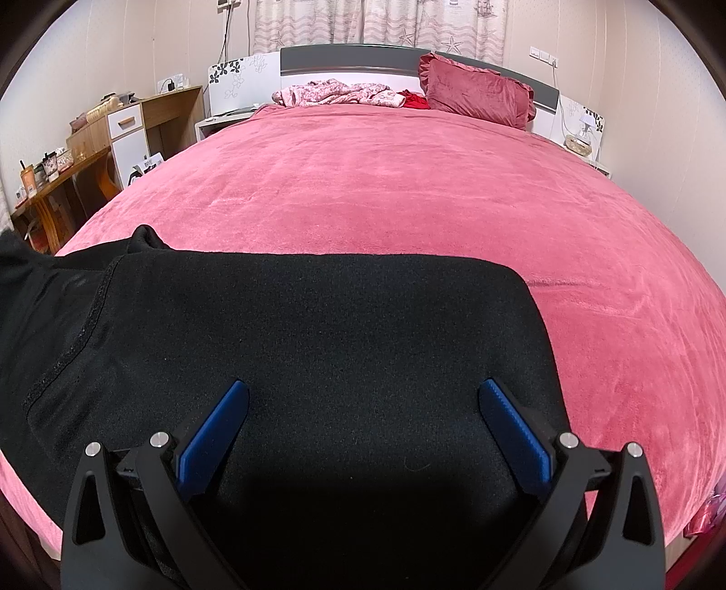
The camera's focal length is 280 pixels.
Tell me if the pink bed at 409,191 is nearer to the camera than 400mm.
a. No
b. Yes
b. Yes
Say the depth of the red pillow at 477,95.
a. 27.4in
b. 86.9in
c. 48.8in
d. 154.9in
c. 48.8in
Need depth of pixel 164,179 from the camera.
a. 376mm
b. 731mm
a. 376mm
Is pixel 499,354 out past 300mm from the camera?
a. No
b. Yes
a. No
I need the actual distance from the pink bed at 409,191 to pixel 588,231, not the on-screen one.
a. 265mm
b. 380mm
a. 265mm
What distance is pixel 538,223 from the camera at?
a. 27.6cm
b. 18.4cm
a. 27.6cm
